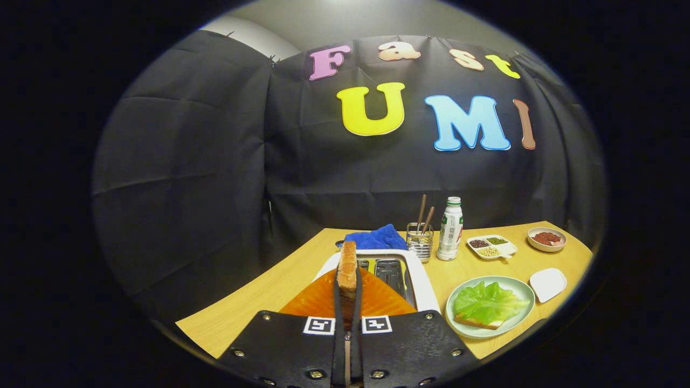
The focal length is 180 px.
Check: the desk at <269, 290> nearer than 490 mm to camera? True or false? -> True
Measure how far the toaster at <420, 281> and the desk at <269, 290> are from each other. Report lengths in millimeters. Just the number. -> 362
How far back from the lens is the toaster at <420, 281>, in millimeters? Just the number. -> 150
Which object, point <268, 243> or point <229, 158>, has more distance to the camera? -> point <268, 243>
